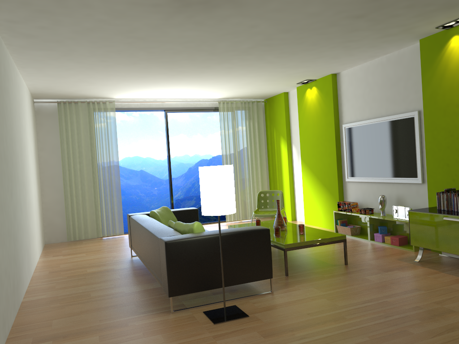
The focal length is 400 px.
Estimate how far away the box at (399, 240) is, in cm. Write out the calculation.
Endpoints: (390, 240), (407, 240)
Real size ≈ 22.8 cm
Size in the image = 407 - 390 = 17 px
Distance = focal length * real size / size in the image = 400 * 22.8 / 17 = 536.5 cm
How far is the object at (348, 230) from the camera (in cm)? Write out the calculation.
Endpoints: (337, 230), (360, 230)
Real size ≈ 36.6 cm
Size in the image = 360 - 337 = 23 px
Distance = focal length * real size / size in the image = 400 * 36.6 / 23 = 636.5 cm
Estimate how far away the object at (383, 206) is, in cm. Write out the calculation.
Endpoints: (382, 194), (382, 216)
Real size ≈ 30.4 cm
Size in the image = 216 - 194 = 22 px
Distance = focal length * real size / size in the image = 400 * 30.4 / 22 = 552.7 cm
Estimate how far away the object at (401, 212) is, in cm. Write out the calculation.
Endpoints: (392, 206), (411, 209)
Real size ≈ 25.0 cm
Size in the image = sqrt((411 - 392)^2 + (209 - 206)^2) = 19 px
Distance = focal length * real size / size in the image = 400 * 25.0 / 19 = 526.3 cm
